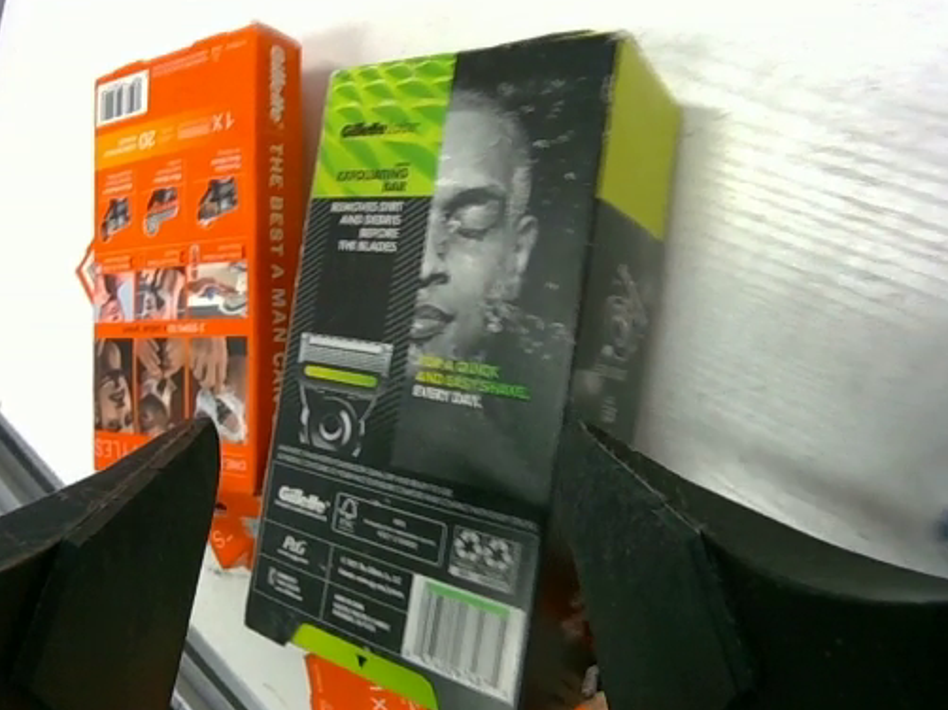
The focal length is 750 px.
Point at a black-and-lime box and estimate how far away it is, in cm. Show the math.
Position in the image: (474, 310)
Opposite edges: (414, 698), (516, 43)
Apparent size = √((516 - 414)² + (698 - 43)²) = 663 px
Actual size ≈ 17.6 cm
Distance = focal length · actual size / apparent size = 750 · 17.6 / 663 = 19.9 cm
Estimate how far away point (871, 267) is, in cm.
19.9
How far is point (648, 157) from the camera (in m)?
0.205
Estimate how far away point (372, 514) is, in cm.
20.8
